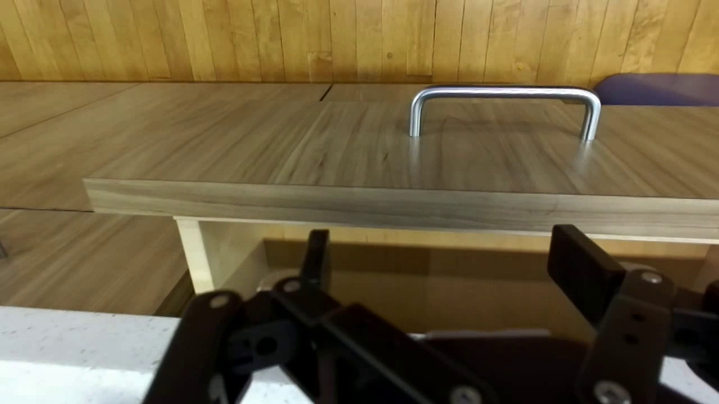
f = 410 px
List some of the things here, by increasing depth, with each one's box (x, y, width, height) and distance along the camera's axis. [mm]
1. wooden drawer: [0, 210, 193, 105]; 333 mm
2. wooden drawer: [179, 219, 540, 120]; 342 mm
3. purple chair: [594, 74, 125, 32]; 828 mm

